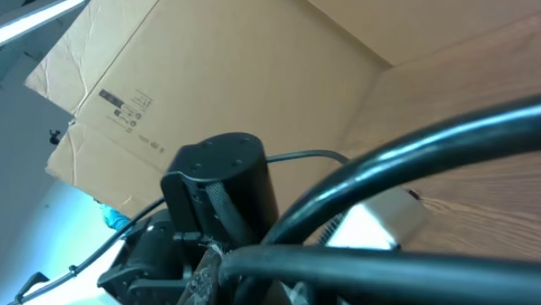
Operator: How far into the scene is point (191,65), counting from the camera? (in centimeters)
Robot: Depth: 101.3 cm.
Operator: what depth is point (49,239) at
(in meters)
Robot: I'd say 3.434 m.
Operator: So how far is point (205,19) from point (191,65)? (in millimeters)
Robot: That's roughly 141 mm.
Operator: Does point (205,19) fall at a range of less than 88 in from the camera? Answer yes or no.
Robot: Yes.
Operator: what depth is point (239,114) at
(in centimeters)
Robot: About 103.8 cm from the camera.
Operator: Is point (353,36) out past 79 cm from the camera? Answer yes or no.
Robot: Yes.
